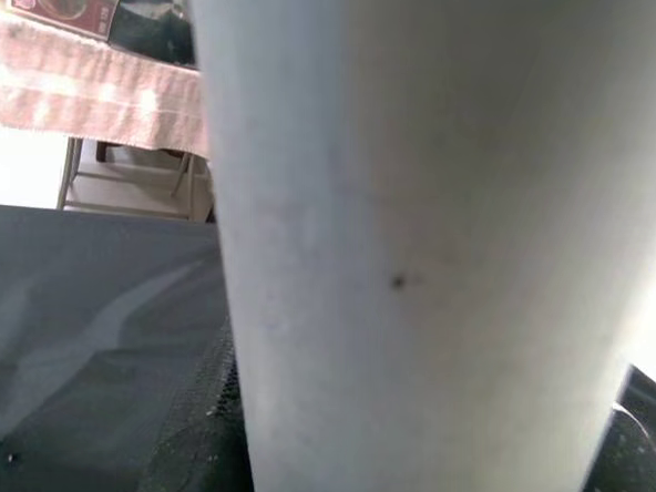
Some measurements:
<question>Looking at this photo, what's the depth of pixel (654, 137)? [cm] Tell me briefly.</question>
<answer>4.7 centimetres from the camera.</answer>
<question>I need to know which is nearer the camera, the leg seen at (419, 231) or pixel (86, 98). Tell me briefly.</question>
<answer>The leg seen at (419, 231), it seems.</answer>
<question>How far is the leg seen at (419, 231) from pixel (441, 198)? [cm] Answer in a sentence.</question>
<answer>I get 0.4 centimetres.</answer>
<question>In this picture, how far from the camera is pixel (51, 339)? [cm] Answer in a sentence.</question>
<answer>It's roughly 28.6 centimetres from the lens.</answer>
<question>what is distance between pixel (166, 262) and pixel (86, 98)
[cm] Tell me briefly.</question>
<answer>45.5 centimetres</answer>
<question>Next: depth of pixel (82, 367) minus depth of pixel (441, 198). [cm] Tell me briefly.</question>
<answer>23.1 centimetres more distance.</answer>
